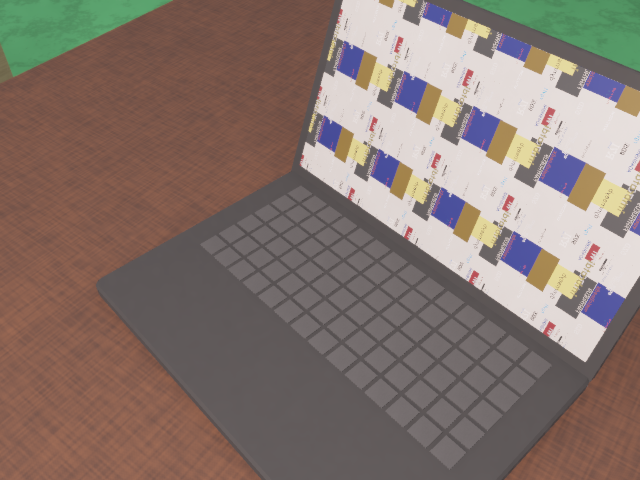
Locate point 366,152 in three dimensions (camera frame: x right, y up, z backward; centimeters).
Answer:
(3.9, 7.3, -52.7)

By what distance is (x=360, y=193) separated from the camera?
1.775 ft

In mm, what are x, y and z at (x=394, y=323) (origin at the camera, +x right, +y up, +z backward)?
(55, -61, -465)

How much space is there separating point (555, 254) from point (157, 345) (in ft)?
0.93

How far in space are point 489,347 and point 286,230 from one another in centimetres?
19.2

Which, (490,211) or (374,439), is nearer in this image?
(374,439)

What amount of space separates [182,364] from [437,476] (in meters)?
0.18

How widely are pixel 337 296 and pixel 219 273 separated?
9.6 centimetres

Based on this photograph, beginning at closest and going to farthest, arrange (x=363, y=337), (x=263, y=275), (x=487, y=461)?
(x=487, y=461)
(x=363, y=337)
(x=263, y=275)

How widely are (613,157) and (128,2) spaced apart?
2.60m

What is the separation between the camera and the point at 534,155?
42.6 cm

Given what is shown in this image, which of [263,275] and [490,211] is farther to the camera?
[263,275]

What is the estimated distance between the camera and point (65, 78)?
2.410 ft

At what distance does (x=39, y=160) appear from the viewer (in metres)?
0.62

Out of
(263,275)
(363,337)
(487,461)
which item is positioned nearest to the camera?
(487,461)

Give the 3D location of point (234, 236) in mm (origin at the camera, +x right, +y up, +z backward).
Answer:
(-71, 3, -530)

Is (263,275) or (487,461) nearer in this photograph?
(487,461)

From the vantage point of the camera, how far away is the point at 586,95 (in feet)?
1.29

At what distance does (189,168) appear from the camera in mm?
616

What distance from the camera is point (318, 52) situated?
2.548ft

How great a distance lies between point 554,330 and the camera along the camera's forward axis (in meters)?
0.44

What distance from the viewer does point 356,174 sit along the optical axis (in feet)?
1.77

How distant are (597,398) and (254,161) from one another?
367mm
